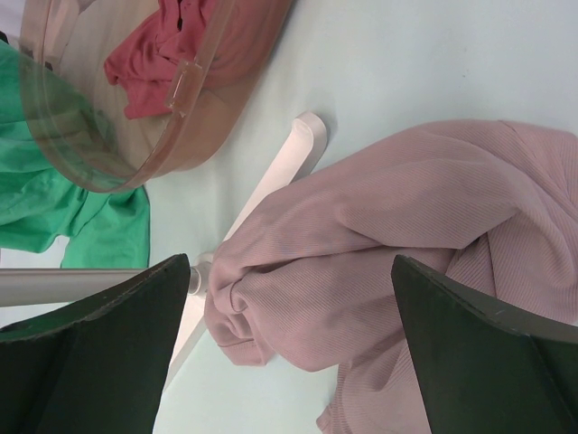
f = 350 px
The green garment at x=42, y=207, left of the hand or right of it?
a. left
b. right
a
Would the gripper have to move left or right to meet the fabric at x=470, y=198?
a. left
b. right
b
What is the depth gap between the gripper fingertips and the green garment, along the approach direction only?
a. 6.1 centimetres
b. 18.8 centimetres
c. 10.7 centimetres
b
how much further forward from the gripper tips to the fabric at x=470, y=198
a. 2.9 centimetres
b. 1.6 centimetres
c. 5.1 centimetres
c
